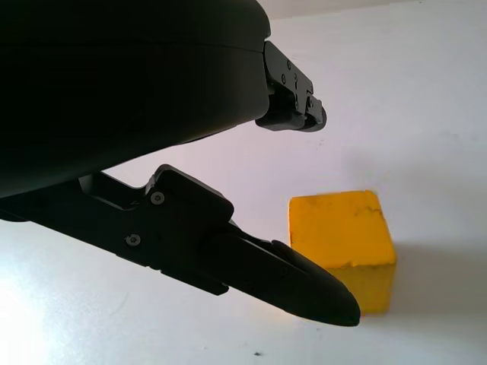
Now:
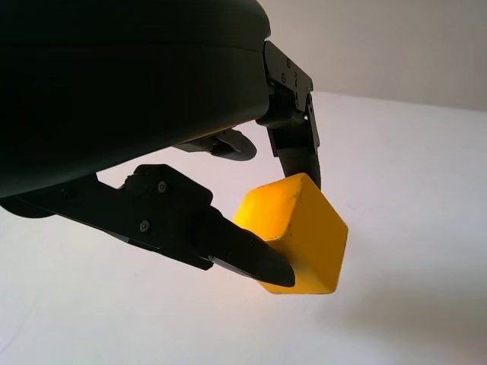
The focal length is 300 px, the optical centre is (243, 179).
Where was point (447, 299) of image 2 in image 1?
out of view
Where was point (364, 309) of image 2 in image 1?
[480, 269]
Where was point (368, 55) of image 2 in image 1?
out of view
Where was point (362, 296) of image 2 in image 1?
[477, 255]
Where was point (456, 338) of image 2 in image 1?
out of view
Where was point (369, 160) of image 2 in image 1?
[480, 86]
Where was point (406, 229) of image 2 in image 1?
out of view
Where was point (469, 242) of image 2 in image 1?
out of view
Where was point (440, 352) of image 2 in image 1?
out of view
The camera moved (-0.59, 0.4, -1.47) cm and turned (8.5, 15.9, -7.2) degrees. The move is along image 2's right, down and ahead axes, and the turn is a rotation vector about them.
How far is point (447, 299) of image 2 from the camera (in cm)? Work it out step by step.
Match in image 1: out of view, so can't triangulate
Depth by eye ≈ 22.3 cm
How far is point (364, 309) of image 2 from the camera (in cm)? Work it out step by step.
Match in image 1: (480, 269)
Lens distortion: small
With the camera's turn undone = (480, 269) rotated by (-8.5, -15.9, 7.2) degrees = (362, 324)
Disparity in y = 324 - 309 = 15 px
Pixels from centre = 324 - 179 = 145 px
Depth = (focal length * move down - pixels from centre * move ahead) / disparity = (300 * 0.4 - 145 * (-1.47)) / 15 = (120 - (-213.15)) / 15 = 333.15 / 15 = 22.2 cm
